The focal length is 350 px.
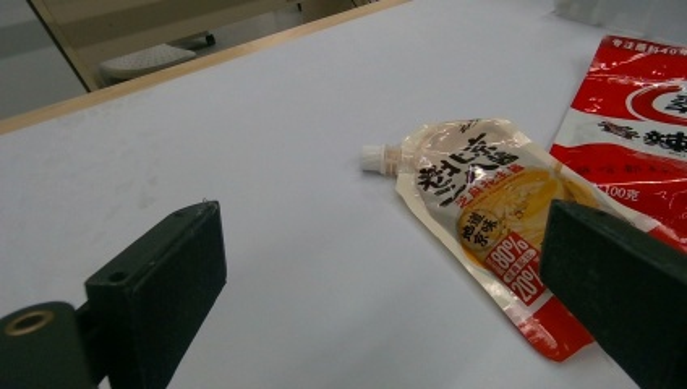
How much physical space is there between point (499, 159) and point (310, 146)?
5.39 inches

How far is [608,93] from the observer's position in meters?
0.285

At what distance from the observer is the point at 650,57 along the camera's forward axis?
0.296 metres

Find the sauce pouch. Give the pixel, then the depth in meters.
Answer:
(477, 201), 0.199 meters

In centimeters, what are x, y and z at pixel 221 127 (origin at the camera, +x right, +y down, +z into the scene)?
(-10.7, -5.9, 30.5)

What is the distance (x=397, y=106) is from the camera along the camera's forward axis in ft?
1.006

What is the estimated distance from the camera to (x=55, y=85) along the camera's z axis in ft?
3.660

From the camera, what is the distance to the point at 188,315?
7.7 centimetres

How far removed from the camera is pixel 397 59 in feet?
1.221

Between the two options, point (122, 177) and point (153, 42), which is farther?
point (153, 42)

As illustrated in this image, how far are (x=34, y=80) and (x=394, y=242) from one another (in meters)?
1.368

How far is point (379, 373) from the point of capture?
15.6 cm

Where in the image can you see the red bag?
(632,122)

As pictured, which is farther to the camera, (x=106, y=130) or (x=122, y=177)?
(x=106, y=130)

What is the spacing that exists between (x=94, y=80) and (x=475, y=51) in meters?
1.318

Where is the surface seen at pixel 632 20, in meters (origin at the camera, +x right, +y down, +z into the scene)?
(0.301, -0.182, 0.364)

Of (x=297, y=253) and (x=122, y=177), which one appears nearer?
(x=297, y=253)

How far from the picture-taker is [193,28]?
1.286 metres

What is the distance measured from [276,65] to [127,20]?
3.597ft
